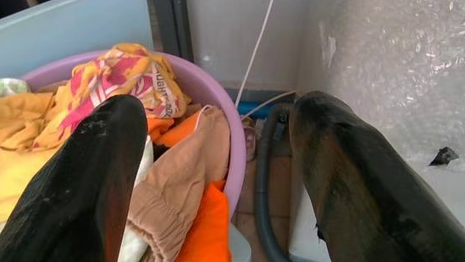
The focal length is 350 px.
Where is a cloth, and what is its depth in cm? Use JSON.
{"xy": [166, 199], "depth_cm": 27.1}
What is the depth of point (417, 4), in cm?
29.7
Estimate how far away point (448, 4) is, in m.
0.287
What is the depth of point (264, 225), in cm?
87.2
